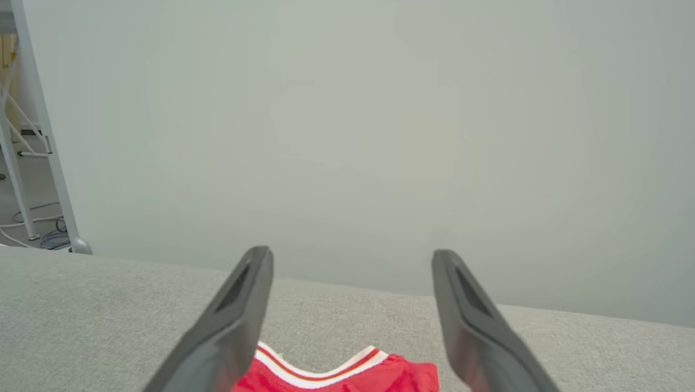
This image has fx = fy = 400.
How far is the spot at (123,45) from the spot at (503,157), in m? Around 0.618 meters
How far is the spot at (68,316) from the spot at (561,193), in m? Around 0.625 meters
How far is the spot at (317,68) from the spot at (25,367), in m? Around 0.486 meters
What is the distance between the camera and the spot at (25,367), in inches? Around 11.8 inches
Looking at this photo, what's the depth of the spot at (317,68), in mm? Around 595 millimeters
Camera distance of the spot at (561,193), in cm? Around 58.1 centimeters
